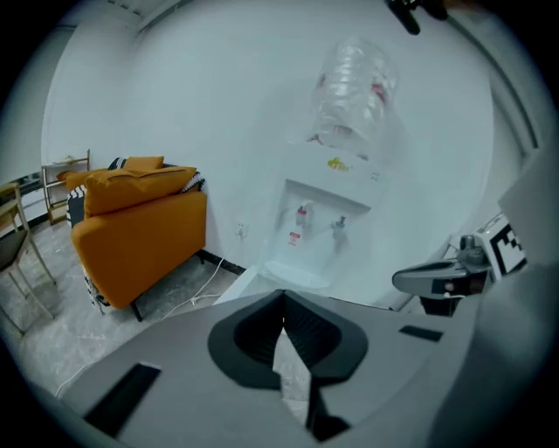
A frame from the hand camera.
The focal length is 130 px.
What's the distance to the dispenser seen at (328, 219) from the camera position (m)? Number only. 0.375
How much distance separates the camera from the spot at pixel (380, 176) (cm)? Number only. 27.5
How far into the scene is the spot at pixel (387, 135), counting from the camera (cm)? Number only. 44.0
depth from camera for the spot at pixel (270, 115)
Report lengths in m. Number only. 0.519
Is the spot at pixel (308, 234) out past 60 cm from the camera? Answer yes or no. No.
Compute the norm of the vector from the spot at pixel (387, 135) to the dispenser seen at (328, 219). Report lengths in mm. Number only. 533
